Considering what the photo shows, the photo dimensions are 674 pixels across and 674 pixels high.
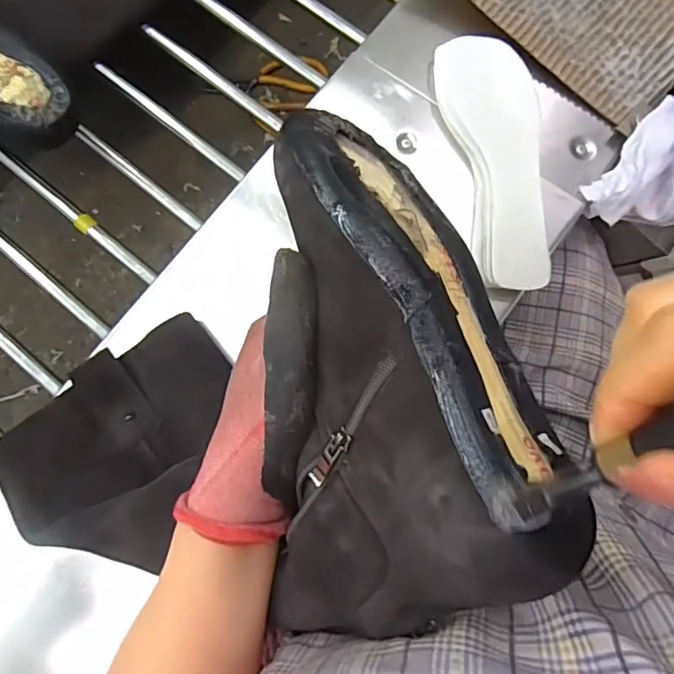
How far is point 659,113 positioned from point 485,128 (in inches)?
5.69

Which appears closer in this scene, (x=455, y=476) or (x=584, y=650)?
(x=455, y=476)

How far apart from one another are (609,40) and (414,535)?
45.0cm

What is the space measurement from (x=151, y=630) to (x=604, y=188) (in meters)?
0.441

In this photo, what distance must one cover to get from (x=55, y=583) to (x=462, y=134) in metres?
0.930

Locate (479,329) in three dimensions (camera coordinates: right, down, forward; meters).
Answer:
(0.064, -0.005, 0.244)

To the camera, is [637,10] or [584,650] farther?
[637,10]

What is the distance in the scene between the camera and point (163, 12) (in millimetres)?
541

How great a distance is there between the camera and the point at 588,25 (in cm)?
44.2

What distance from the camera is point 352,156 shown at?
270 mm

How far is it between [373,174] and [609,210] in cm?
26.5

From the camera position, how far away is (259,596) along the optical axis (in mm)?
309

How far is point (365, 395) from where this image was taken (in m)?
0.241

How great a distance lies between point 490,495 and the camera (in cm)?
20.0

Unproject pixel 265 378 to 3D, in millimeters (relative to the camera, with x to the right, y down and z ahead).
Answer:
(-36, 18, 264)

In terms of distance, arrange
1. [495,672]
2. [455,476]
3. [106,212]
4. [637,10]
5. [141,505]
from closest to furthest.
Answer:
[455,476] < [495,672] < [141,505] < [637,10] < [106,212]

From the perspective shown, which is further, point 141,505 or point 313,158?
point 141,505

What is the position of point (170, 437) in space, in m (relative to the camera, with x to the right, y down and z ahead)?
(-0.127, 0.073, 0.409)

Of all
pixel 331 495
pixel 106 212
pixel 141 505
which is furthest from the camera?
pixel 106 212

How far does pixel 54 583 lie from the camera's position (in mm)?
902

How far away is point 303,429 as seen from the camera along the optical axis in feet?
0.884

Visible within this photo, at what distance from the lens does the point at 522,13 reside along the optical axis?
1.439ft

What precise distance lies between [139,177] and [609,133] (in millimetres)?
431
